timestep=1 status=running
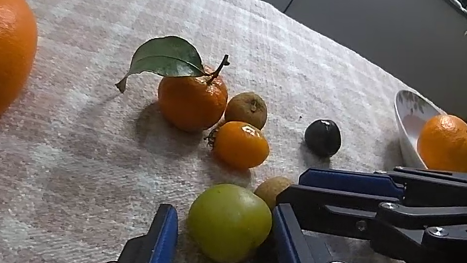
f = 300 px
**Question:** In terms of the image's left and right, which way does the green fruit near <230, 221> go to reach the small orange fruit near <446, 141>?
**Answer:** right

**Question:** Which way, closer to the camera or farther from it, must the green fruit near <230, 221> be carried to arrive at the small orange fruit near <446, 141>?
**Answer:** farther

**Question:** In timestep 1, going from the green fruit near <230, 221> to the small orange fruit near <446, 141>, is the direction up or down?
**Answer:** up

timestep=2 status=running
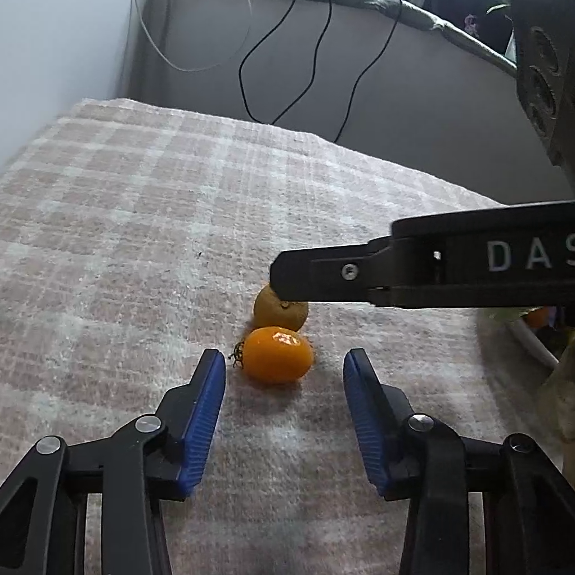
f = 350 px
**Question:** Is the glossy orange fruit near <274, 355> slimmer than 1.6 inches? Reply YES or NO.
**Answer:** YES

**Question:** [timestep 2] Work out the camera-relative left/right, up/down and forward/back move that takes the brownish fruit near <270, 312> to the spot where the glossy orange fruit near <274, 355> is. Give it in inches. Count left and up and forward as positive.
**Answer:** (-0.1, -0.6, -0.7)

